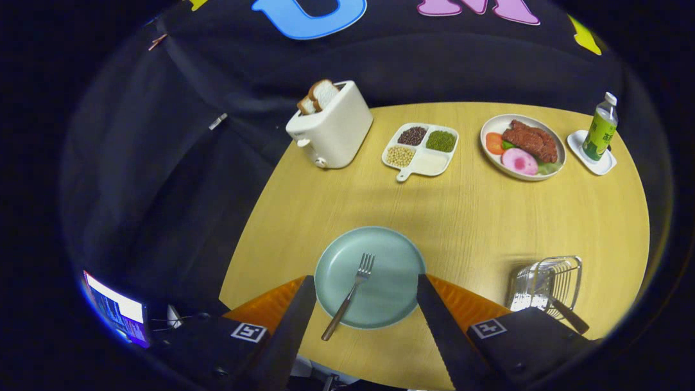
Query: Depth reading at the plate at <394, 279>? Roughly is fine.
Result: 12 in
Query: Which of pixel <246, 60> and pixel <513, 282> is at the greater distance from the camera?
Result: pixel <246, 60>
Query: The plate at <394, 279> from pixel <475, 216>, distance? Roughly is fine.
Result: 8 in
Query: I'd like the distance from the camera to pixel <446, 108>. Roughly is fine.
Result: 21 in
